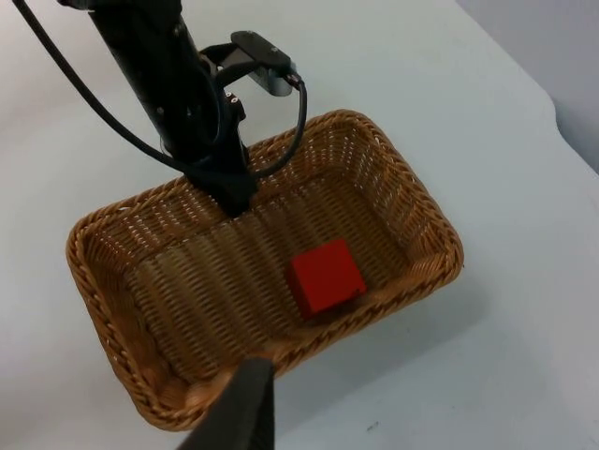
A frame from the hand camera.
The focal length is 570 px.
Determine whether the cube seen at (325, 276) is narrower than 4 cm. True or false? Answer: false
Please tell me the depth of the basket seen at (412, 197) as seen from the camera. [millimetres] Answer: The basket seen at (412, 197) has a depth from the camera of 515 mm.
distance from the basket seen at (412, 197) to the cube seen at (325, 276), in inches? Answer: The cube seen at (325, 276) lies at a distance from the basket seen at (412, 197) of about 4.5 in.
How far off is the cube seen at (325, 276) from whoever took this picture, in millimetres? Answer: The distance between the lens and the cube seen at (325, 276) is 469 mm.
